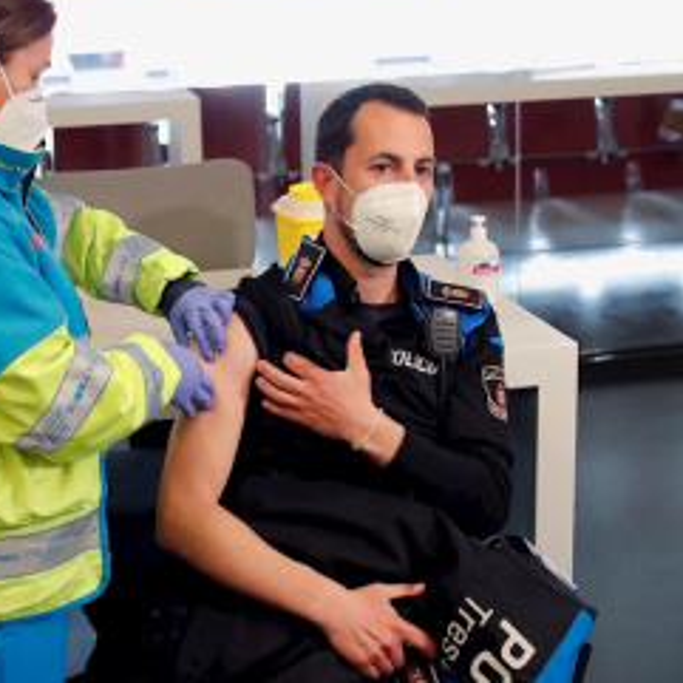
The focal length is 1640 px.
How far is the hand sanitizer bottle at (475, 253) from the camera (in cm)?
287.3
